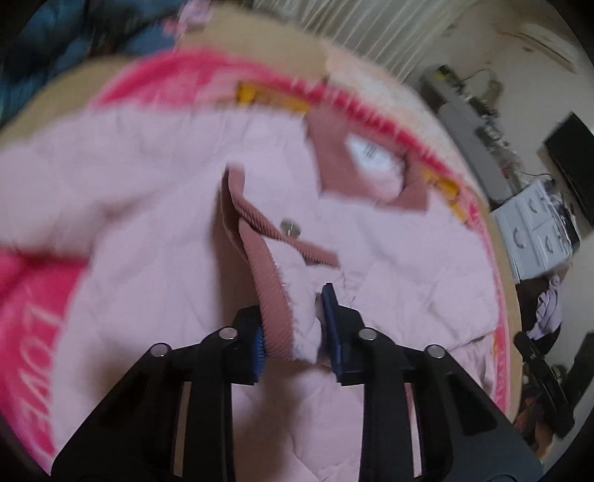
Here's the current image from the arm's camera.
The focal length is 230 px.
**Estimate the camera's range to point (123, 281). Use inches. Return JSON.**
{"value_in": 5.0}

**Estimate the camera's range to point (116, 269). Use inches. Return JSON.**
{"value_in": 5.0}

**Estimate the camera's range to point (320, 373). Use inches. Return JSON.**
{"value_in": 6.0}

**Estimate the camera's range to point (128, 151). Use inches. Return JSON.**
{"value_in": 6.0}

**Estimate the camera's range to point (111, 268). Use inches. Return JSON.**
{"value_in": 5.0}

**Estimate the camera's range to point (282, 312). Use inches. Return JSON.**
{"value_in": 3.6}

